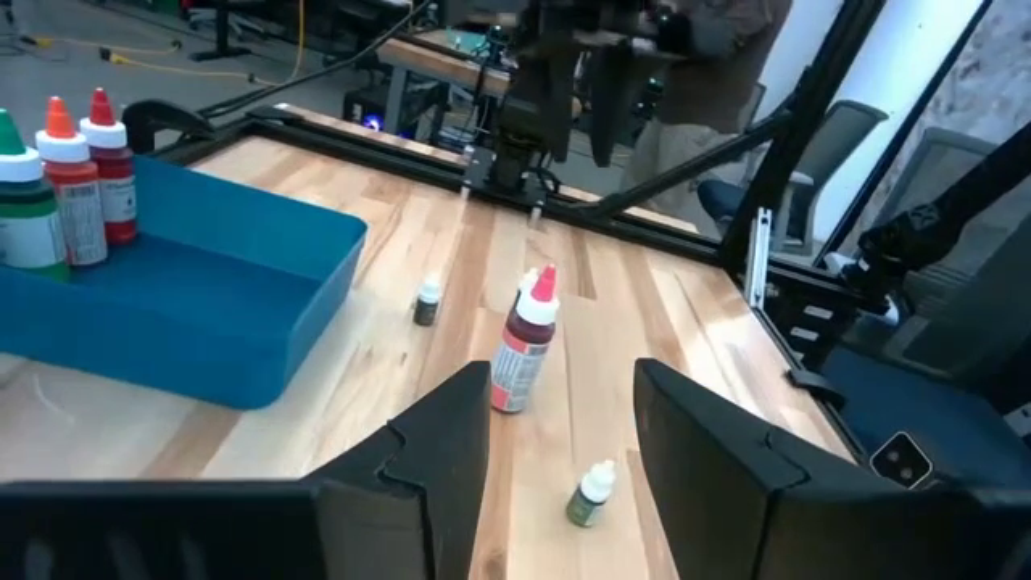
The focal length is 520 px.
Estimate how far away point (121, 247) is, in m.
0.437
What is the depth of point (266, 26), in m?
4.652
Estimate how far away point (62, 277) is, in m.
0.376
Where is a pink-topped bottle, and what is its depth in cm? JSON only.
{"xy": [524, 340], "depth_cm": 36.8}
